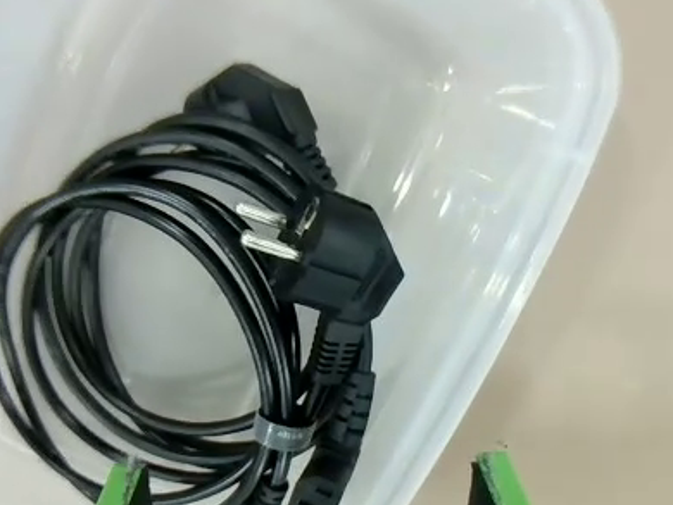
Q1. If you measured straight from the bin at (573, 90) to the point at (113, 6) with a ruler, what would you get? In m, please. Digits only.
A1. 0.191

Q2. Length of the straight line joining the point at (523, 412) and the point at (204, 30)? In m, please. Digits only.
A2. 0.252

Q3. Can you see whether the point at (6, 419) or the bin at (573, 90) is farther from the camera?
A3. point at (6, 419)

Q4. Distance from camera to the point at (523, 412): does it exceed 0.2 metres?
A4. yes

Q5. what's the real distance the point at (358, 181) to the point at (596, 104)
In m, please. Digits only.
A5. 0.126

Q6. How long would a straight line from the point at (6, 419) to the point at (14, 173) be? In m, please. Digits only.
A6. 0.129

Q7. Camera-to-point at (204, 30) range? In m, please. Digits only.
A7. 0.258

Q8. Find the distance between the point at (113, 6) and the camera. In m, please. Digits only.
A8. 0.248

